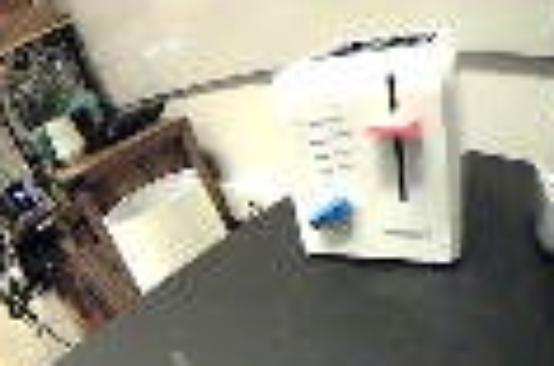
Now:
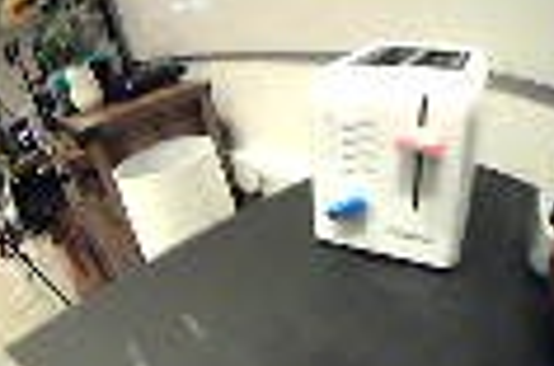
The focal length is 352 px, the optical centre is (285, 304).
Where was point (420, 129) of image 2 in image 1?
[392, 113]
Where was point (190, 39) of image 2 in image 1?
[165, 79]
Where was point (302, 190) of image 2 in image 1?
[285, 205]
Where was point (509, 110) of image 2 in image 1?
[489, 86]
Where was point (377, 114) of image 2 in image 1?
[345, 105]
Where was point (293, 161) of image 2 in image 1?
[283, 185]
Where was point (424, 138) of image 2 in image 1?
[398, 121]
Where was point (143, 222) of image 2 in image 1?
[139, 264]
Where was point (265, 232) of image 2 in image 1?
[251, 253]
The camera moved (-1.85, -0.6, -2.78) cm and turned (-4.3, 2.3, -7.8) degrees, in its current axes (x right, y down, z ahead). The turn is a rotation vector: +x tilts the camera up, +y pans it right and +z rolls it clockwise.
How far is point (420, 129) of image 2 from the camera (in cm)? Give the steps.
Same point in image 1: (392, 113)
Lens distortion: too large to triangulate
Depth ≈ 25.9 cm
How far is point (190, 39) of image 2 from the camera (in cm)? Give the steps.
Same point in image 1: (165, 79)
Lens distortion: too large to triangulate
Depth ≈ 96.5 cm
